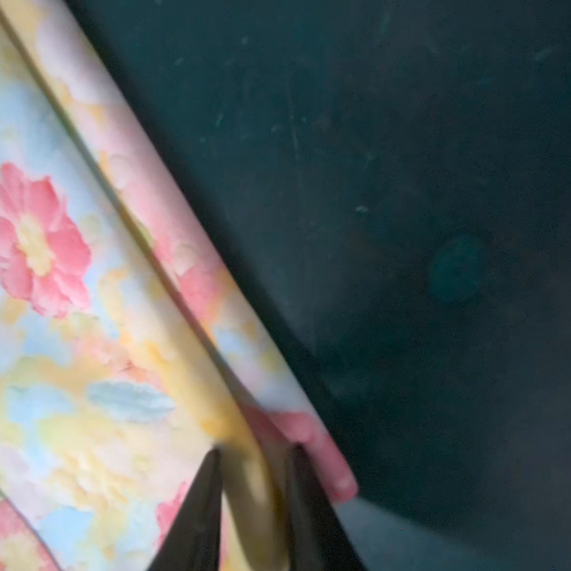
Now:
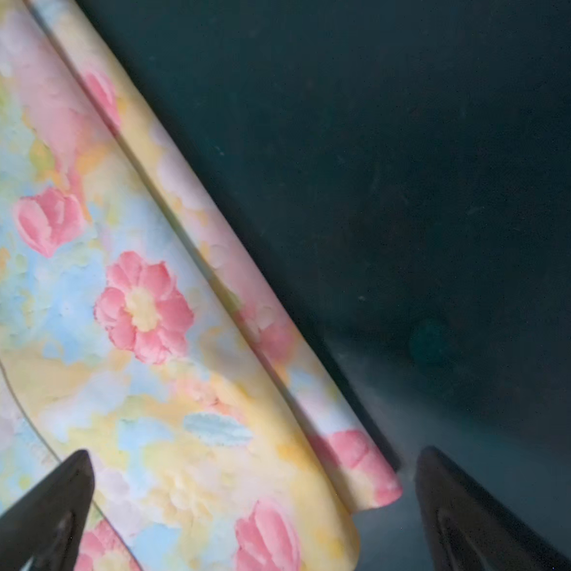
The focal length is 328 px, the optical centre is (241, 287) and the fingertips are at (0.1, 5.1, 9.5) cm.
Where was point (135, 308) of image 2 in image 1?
[27, 244]
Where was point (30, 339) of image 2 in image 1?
out of view
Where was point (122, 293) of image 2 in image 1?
[11, 224]
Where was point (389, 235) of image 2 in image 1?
[404, 107]
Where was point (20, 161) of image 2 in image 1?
out of view
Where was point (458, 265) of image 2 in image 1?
[510, 147]
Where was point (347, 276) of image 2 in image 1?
[338, 178]
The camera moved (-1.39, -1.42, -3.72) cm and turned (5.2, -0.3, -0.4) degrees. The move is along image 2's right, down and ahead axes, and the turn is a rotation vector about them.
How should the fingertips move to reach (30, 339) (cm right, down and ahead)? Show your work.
Match in image 1: out of view, so can't triangulate
Estimated depth ≈ 15.8 cm
Right of the camera = (x - centre x) · depth / focal length = (30 - 241) · 15.8 / 328 = -10.2 cm
Down from the camera = (y - centre y) · depth / focal length = (339 - 287) · 15.8 / 328 = 2.5 cm
Offset = (right, down, depth) - fingertips = (-10.2, 2.5, 15.8) - (0.1, 5.1, 9.5) = (-10.3, -2.6, 6.3) cm
Is that point where the fingertips would close? no
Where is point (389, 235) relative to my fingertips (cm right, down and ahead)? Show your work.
Match in image 1: (404, 107)
Lens distortion: small
Corrected for the turn = (404, 107) rotated by (-5.2, 0.3, 0.4) degrees = (400, 145)
Shift in y = 145 - 235 = -90 px
Pixels from centre = 145 - 287 = -142 px
Depth = (focal length · move down - pixels from centre · move ahead) / shift = (328 · (-1.42) - (-142) · (-3.72)) / (-90) = (-465.76 - 528.24) / (-90) = -994 / (-90) = 11.0 cm
Right of the camera = (x - centre x) · depth / focal length = (389 - 241) · 11.0 / 328 = 5.0 cm
Down from the camera = (y - centre y) · depth / focal length = (235 - 287) · 11.0 / 328 = -1.7 cm
Offset = (right, down, depth) - fingertips = (5.0, -1.7, 11.0) - (0.1, 5.1, 9.5) = (4.9, -6.8, 1.5) cm
Is that point where the fingertips would close? no
